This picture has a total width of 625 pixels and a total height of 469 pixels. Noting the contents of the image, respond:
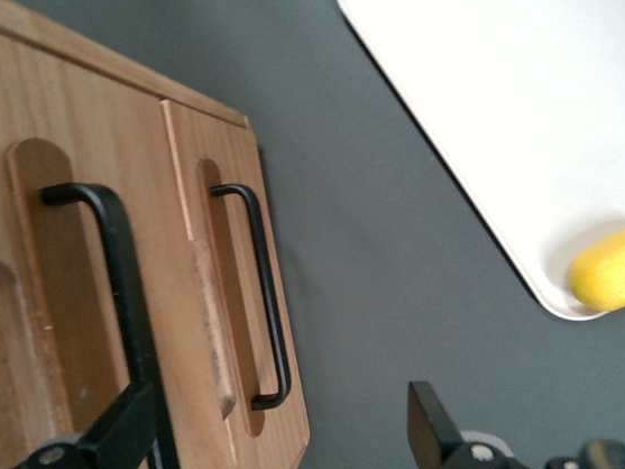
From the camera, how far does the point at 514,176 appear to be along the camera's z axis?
378 mm

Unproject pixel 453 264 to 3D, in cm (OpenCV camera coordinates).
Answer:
(13.0, 2.8, 40.0)

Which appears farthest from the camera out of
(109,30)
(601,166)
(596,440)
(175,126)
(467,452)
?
(109,30)

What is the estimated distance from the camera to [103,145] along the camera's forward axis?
0.715 ft

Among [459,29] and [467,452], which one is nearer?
[467,452]

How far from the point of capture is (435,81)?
0.387m

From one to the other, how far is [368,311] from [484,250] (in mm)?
122

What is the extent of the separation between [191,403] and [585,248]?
336 millimetres

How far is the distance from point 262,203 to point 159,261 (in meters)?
0.180

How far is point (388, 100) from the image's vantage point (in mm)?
401

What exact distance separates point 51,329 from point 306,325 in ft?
0.987

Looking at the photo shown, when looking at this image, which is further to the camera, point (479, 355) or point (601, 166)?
point (479, 355)

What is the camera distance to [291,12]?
0.416 meters

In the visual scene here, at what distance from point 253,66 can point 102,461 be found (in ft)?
1.300

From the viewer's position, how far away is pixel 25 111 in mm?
177

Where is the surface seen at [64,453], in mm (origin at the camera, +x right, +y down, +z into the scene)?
(-56, 50, 95)

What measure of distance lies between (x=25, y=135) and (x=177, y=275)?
114 mm

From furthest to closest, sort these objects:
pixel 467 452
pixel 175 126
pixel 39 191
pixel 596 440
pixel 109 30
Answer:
pixel 109 30 > pixel 596 440 > pixel 175 126 > pixel 39 191 > pixel 467 452

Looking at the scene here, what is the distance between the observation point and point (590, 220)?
1.200 ft

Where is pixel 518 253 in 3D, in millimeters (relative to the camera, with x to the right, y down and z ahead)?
(182, 16, 382)

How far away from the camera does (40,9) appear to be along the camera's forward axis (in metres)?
0.487

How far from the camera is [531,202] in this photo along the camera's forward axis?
0.376 meters
